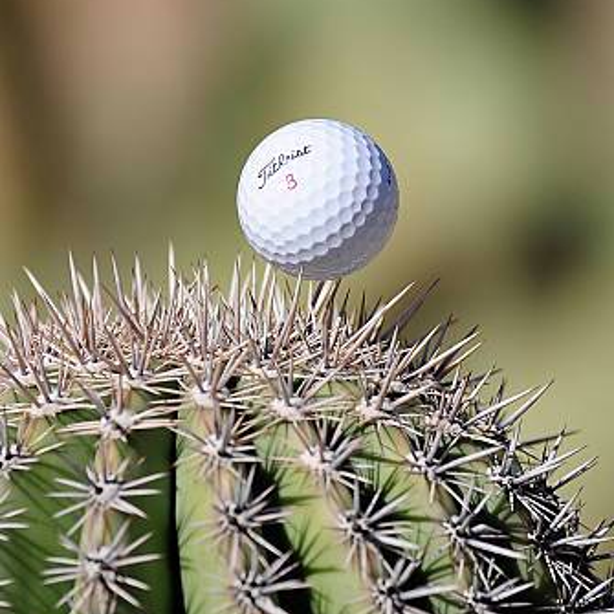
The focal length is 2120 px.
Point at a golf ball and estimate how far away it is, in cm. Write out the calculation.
Location: (317, 198)
Edges: (241, 178), (394, 219)
Apparent size = √((394 - 241)² + (219 - 178)²) = 158 px
Physical size ≈ 4.3 cm
Distance = focal length · physical size / apparent size = 2120 · 4.3 / 158 = 57.7 cm
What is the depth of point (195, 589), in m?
0.478
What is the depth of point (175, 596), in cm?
48.4
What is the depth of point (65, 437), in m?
0.498
